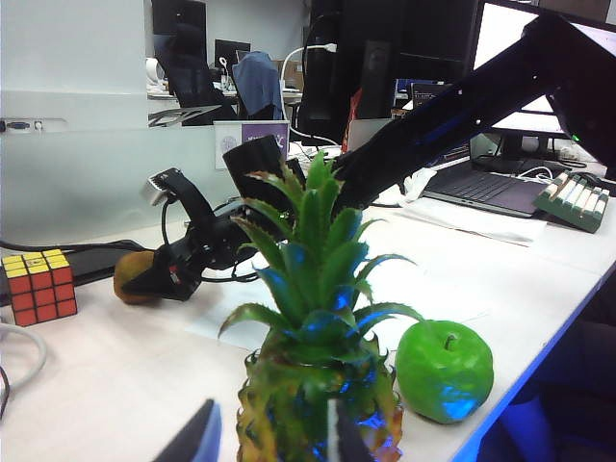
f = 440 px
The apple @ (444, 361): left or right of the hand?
right
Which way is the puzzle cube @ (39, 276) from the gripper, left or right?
left
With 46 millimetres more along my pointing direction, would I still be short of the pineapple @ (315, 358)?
Yes
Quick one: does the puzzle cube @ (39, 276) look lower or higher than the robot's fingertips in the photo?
Higher
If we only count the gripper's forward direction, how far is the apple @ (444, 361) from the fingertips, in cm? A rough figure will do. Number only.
18
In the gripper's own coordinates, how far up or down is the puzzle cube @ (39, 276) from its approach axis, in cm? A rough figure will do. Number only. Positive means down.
17
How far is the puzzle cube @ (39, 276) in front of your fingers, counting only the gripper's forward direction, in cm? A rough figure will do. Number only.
30
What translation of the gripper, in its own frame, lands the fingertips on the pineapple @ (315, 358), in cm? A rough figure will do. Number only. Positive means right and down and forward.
(1, 9, 10)
